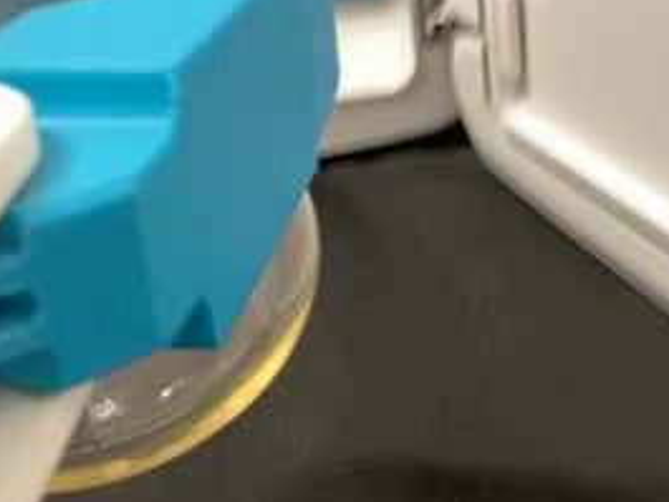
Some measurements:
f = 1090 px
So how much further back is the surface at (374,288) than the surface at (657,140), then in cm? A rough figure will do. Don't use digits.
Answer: six centimetres
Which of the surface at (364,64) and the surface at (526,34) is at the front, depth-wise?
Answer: the surface at (526,34)
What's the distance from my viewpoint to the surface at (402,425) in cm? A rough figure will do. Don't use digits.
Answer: thirty-three centimetres
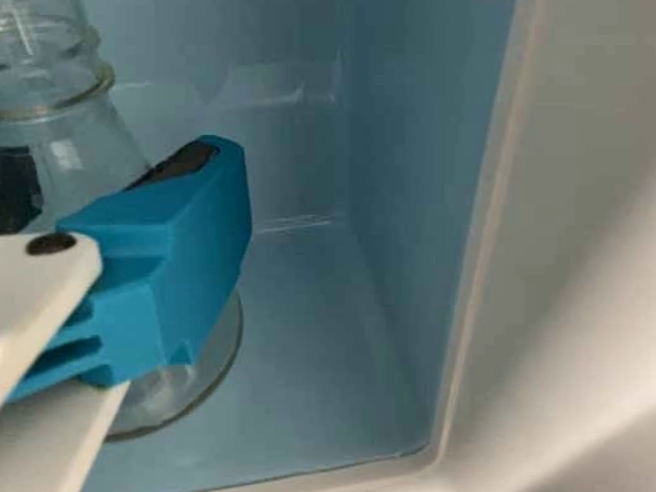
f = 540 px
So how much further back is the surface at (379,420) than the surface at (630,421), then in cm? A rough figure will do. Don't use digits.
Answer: ten centimetres
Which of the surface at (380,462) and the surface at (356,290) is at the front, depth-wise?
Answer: the surface at (380,462)
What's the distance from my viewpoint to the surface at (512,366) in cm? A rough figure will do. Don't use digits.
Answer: twelve centimetres
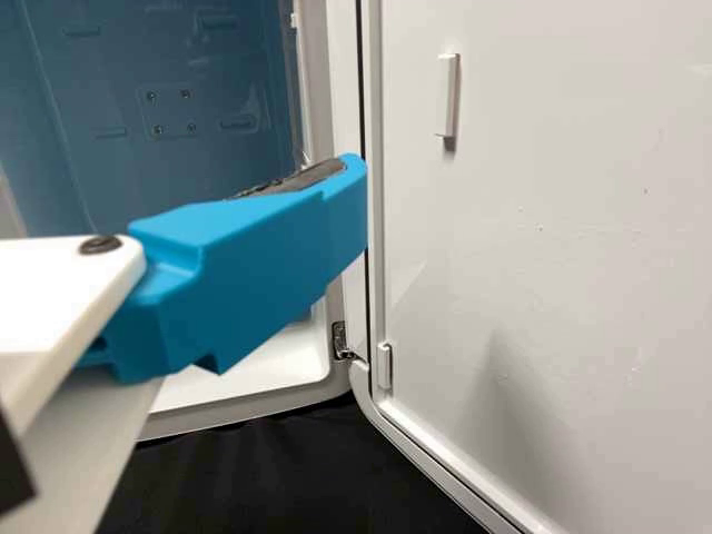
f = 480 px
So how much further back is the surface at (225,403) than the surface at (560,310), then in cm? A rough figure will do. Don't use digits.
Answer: sixteen centimetres
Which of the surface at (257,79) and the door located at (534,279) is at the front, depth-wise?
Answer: the door located at (534,279)
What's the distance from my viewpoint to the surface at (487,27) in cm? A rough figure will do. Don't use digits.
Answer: nineteen centimetres
